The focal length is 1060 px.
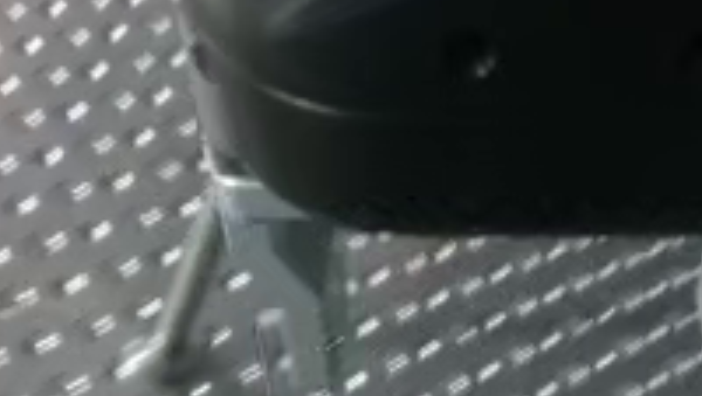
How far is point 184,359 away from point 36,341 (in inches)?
1.44

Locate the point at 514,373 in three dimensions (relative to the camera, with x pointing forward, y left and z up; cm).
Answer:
(31.8, -4.9, -5.3)

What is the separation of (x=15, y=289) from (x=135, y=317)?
30 millimetres

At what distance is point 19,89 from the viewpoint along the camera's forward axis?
0.328 metres

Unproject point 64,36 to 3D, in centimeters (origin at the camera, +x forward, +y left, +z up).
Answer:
(35.1, 8.9, 5.0)

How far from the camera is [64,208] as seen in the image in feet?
1.001

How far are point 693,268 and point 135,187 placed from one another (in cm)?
19.9

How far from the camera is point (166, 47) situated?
1.187 feet

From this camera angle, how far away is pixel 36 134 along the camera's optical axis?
31.9cm

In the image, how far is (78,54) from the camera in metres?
0.346

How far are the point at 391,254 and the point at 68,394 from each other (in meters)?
0.110

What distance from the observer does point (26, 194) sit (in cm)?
30.4

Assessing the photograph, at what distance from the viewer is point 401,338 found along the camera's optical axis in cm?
31.2

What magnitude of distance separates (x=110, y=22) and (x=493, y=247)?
0.143 metres

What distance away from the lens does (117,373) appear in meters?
0.276

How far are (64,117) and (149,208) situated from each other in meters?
0.042

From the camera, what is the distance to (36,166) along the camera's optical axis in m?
0.311

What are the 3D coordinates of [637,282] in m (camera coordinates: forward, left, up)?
(0.364, -0.099, -0.029)
